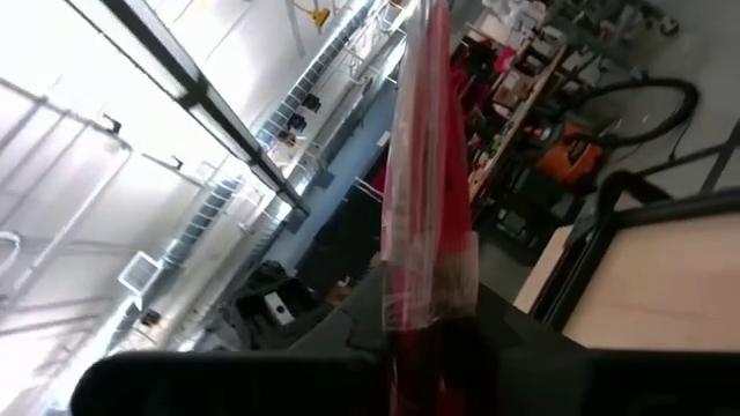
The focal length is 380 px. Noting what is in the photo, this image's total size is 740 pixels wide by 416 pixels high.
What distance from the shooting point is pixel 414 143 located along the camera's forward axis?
7.2 centimetres

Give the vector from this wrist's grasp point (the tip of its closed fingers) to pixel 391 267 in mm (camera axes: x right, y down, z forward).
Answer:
(-7, -7, -37)

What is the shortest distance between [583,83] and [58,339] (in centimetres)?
513.1

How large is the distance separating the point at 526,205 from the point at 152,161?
2.93m

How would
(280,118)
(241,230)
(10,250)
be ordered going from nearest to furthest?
(10,250)
(280,118)
(241,230)

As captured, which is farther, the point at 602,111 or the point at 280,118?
the point at 280,118

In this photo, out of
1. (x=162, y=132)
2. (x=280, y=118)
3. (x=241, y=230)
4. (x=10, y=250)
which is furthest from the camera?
(x=241, y=230)

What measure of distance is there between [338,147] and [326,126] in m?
0.29

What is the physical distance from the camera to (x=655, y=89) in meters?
2.64

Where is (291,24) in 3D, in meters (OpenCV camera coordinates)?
(-0.751, -1.758, 3.540)

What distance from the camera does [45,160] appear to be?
2.22 meters

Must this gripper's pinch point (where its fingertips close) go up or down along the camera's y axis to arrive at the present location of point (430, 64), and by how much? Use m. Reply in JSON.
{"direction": "up", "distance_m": 0.047}

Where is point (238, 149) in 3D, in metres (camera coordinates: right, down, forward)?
(-0.938, -0.426, 2.652)

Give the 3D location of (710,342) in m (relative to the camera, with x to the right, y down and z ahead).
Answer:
(0.283, 0.111, 0.309)

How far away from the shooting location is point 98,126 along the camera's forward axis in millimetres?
2384

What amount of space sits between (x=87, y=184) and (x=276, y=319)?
9.896ft

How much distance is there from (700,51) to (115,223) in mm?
4472

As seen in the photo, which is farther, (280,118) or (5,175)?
(280,118)

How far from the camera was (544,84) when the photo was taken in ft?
9.95

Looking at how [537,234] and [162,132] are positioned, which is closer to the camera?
[537,234]

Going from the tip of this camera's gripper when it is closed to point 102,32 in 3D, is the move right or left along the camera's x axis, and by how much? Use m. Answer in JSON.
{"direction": "left", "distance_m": 0.926}

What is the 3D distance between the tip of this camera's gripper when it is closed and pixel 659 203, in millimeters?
480

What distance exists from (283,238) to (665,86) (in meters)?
3.80

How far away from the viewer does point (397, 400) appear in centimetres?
7.1

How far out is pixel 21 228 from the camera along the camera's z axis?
234.0 cm

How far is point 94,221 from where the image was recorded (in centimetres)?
285.1

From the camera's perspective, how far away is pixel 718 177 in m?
1.62
